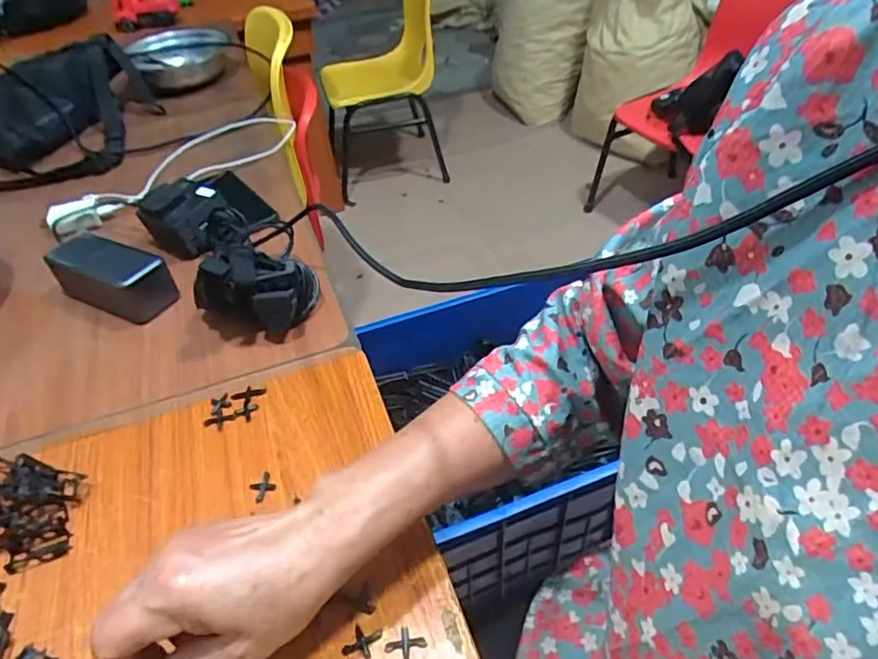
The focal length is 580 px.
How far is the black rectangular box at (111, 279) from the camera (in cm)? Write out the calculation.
Edge pixels: (50, 250), (175, 302)
Actual span ≈ 14.0 cm
Span in pixels = sqrt((175 - 50)^2 + (302 - 250)^2) = 135 px
Depth = focal length * actual span / span in pixels = 580 * 14.0 / 135 = 60.1 cm
